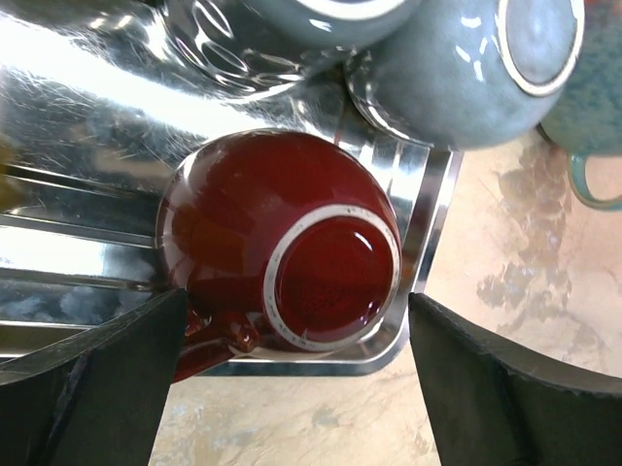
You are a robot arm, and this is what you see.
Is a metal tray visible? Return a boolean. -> True
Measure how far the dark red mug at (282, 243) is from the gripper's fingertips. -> 0.035 m
